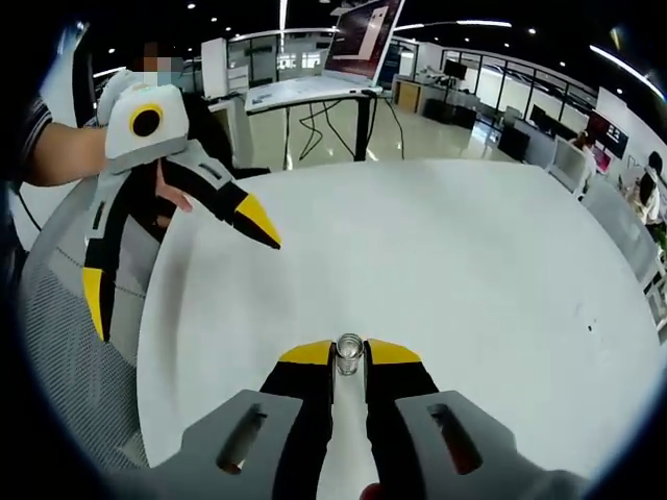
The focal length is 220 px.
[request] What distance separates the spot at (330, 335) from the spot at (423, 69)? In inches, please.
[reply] 244.1 in
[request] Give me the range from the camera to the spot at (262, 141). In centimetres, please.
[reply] 269.0 cm
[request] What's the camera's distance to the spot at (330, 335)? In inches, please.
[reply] 7.3 in
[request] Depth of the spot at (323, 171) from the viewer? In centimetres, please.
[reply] 39.7 cm
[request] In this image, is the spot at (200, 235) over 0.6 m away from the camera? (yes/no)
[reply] no
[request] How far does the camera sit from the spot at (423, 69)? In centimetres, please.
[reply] 390.8 cm
